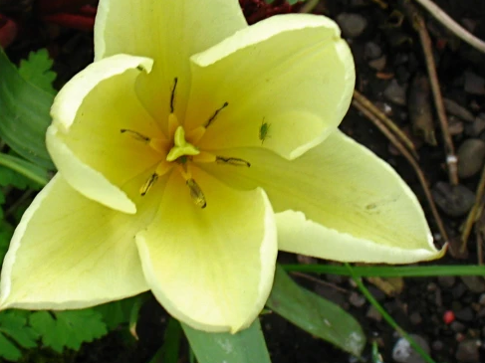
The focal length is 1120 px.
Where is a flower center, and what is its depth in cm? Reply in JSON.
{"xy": [182, 151], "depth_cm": 24.6}
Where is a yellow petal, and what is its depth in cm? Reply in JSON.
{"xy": [339, 203], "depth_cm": 23.9}
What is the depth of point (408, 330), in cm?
37.7
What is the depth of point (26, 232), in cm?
22.1
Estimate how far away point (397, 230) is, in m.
0.23
